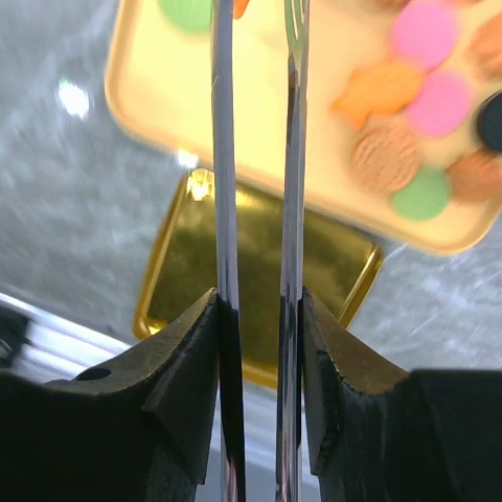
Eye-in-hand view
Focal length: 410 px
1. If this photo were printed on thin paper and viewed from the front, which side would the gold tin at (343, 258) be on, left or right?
right
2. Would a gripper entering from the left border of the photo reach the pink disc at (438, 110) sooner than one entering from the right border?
no
